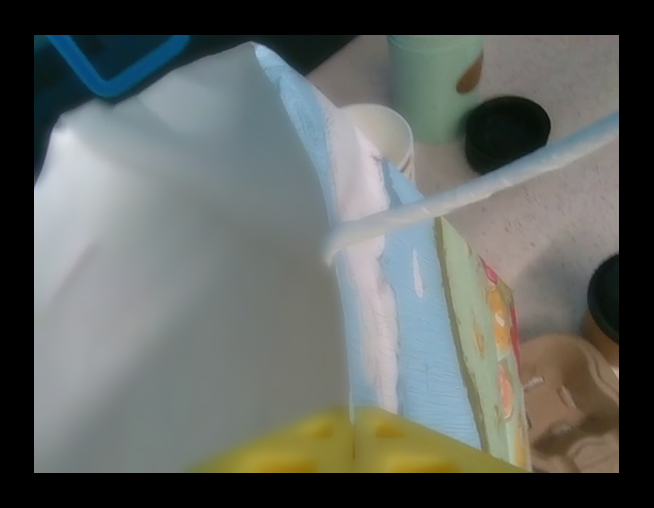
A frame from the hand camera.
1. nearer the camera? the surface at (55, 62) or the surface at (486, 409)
Going with the surface at (486, 409).
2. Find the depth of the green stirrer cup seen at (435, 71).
It's 498 mm away.
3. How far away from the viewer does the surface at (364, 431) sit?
Looks like 77 mm.
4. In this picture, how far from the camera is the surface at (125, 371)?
I'd estimate 237 mm.
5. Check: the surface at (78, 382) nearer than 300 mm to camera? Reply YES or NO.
YES
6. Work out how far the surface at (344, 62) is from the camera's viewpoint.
It's roughly 703 mm from the lens.
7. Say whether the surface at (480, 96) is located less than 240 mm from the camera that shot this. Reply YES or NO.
NO
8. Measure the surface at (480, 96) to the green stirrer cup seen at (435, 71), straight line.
It's about 100 mm.
